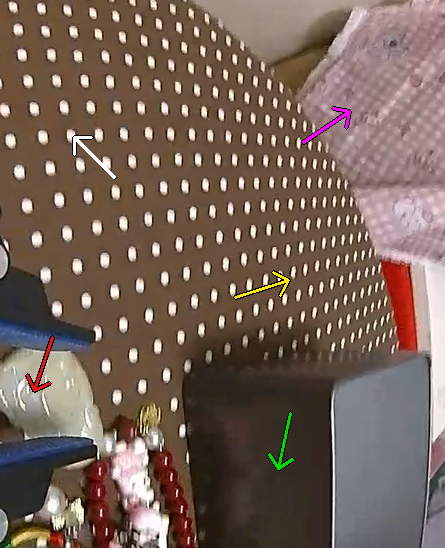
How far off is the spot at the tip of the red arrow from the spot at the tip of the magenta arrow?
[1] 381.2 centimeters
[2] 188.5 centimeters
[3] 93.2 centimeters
[3] 93.2 centimeters
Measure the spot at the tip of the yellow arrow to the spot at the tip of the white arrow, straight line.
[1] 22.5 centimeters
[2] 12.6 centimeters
[2] 12.6 centimeters
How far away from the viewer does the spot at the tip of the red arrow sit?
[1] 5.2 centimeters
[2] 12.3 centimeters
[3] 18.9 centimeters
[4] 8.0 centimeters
[2] 12.3 centimeters
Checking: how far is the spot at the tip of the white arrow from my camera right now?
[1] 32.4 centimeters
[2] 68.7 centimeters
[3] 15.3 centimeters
[3] 15.3 centimeters
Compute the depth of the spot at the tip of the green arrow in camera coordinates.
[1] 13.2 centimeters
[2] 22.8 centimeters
[1] 13.2 centimeters
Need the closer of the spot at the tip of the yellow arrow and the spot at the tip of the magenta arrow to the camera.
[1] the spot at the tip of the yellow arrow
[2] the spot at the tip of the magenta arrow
[1] the spot at the tip of the yellow arrow
